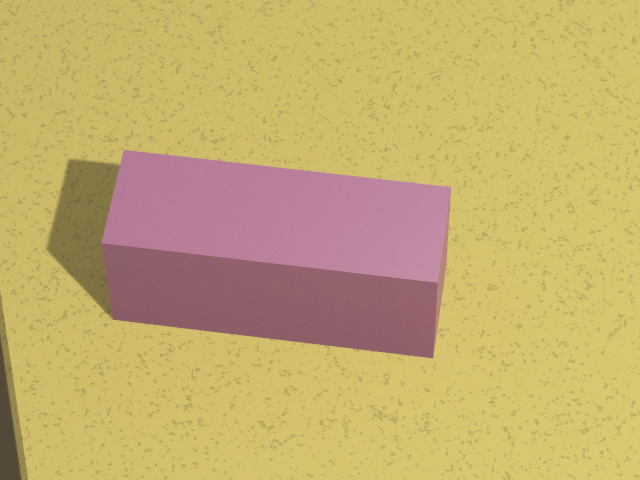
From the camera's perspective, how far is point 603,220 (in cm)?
73.6

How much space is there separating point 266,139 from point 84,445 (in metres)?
0.122

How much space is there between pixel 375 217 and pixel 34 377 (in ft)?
0.370

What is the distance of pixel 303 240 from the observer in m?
0.683

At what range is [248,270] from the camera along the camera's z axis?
683mm

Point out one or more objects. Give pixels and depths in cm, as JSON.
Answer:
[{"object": "block", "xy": [277, 253], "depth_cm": 68.0}]

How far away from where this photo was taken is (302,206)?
0.689 meters

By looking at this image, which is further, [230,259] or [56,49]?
[56,49]

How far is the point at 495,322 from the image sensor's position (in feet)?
2.347

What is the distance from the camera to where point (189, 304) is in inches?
27.69

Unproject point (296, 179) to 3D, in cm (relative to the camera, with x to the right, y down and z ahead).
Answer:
(-0.7, -1.8, 69.5)

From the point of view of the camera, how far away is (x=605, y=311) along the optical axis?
717 millimetres

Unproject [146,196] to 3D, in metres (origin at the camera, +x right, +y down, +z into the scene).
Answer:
(-0.050, -0.013, 0.692)

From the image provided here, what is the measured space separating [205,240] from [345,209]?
0.042 metres

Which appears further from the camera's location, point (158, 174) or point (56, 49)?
point (56, 49)

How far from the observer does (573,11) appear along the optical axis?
0.783m

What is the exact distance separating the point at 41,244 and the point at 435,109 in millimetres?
133
